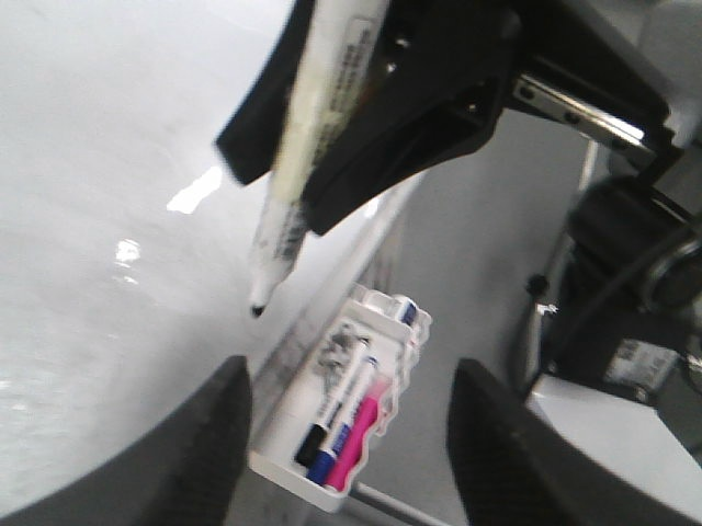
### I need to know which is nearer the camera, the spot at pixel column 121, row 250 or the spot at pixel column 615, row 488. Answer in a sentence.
For the spot at pixel column 121, row 250 versus the spot at pixel column 615, row 488, closer to the camera is the spot at pixel column 615, row 488.

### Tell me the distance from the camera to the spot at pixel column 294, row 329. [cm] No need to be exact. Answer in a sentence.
The photo places the spot at pixel column 294, row 329 at a depth of 34 centimetres.

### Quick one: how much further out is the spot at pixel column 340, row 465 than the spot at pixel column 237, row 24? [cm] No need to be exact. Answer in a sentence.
The distance from the camera to the spot at pixel column 340, row 465 minus the distance to the spot at pixel column 237, row 24 comes out to 6 centimetres.

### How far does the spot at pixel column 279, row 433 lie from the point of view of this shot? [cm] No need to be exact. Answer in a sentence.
Along the camera's viewing axis, the spot at pixel column 279, row 433 is 47 centimetres out.

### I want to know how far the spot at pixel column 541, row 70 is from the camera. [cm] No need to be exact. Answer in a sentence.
The camera sees the spot at pixel column 541, row 70 at a depth of 16 centimetres.

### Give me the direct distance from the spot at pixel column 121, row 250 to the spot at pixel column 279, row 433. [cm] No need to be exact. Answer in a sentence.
distance from the spot at pixel column 121, row 250 to the spot at pixel column 279, row 433 is roughly 27 centimetres

